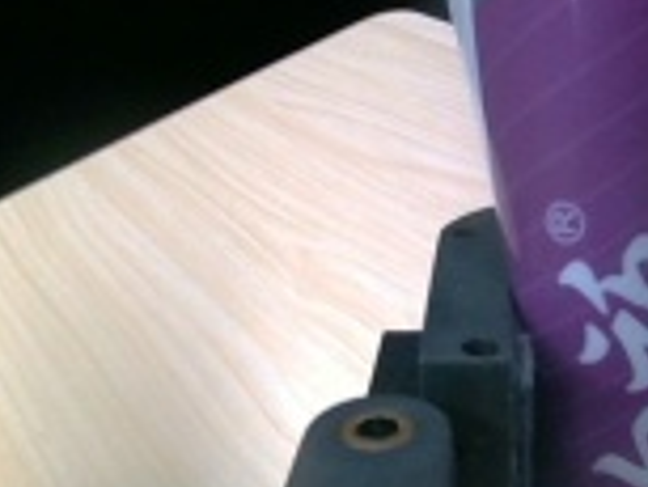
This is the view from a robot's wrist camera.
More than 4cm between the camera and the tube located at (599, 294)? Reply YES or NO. YES.
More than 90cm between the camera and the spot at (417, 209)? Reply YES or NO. NO.
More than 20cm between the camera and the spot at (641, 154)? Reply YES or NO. NO.
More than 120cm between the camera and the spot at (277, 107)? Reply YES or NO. NO.
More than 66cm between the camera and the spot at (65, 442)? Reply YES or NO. NO.
